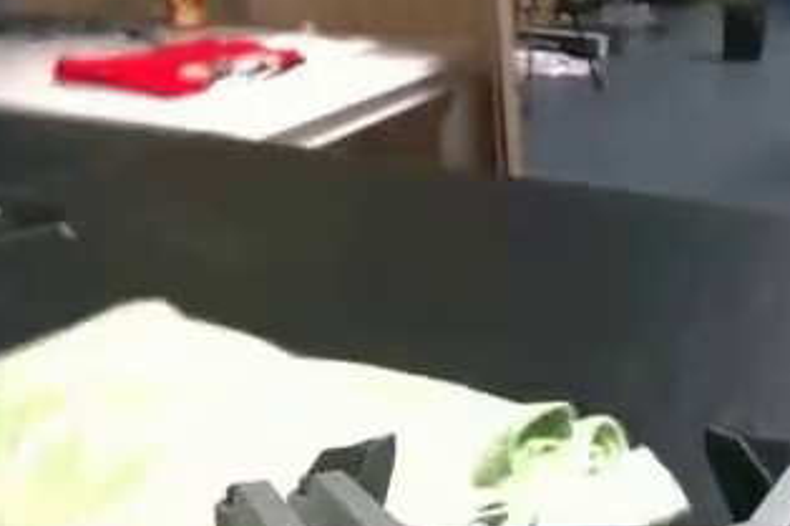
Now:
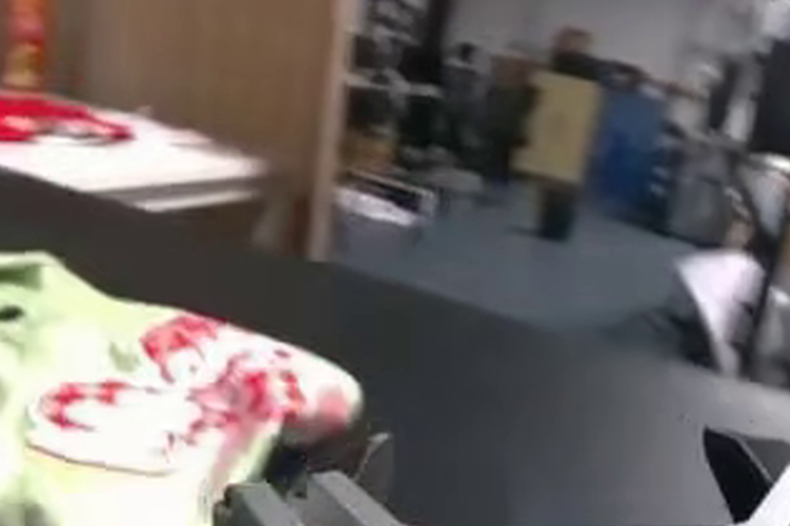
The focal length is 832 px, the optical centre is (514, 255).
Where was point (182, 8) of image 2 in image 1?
out of view
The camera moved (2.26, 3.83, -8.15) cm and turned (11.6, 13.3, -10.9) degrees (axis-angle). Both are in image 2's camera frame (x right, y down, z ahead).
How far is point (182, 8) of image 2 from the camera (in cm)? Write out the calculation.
Same point in image 1: out of view, so can't triangulate
Depth by eye ~ 167.6 cm
